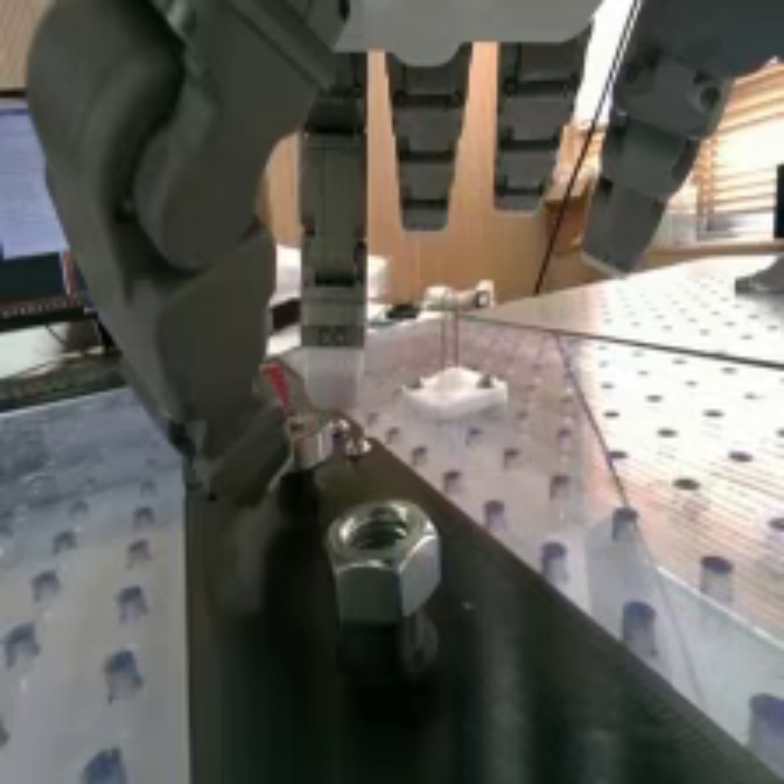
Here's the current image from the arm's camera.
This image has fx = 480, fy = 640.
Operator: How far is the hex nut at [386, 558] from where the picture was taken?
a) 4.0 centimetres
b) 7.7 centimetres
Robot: b
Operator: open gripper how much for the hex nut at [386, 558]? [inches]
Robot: 0.7 inches
